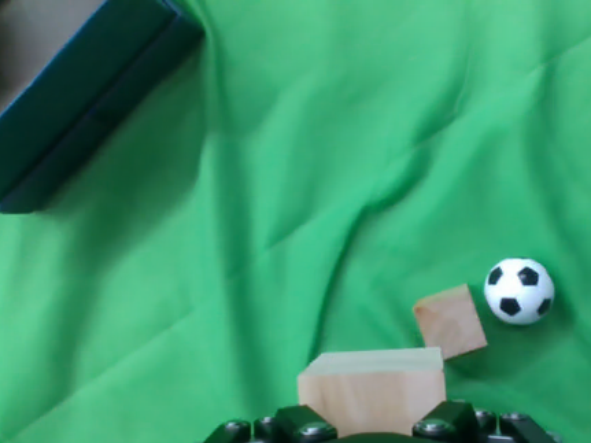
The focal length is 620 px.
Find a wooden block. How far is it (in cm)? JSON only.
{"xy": [446, 316], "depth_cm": 32.6}
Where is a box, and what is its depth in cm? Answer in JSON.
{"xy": [69, 61], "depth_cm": 30.3}
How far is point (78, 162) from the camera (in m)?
0.37
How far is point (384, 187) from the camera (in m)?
0.35
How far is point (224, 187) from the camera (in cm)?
35.9
